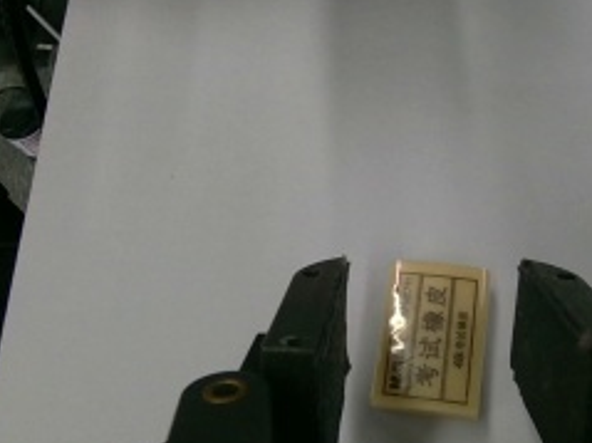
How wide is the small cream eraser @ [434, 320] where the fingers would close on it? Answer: 2.2 cm
